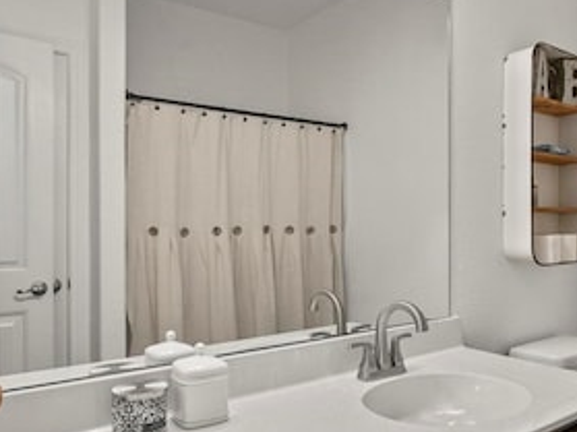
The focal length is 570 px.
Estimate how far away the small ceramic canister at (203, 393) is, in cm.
113.6
